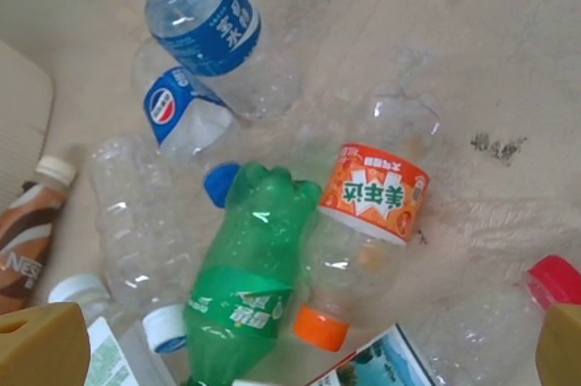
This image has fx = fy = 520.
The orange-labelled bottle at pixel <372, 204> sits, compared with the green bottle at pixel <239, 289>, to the right in the photo.
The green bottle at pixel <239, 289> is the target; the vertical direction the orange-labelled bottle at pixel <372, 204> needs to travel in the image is down.
